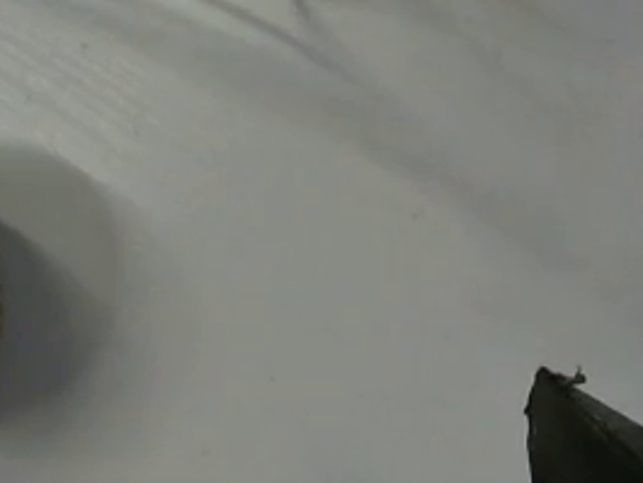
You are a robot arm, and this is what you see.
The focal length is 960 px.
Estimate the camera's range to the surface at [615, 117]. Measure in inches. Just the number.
14.7

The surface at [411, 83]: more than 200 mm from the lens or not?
yep

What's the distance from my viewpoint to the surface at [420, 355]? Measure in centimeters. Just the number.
38.4

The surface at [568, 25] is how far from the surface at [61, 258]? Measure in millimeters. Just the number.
221

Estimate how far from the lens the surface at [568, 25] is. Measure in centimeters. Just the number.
37.2

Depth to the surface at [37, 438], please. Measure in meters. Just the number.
0.394

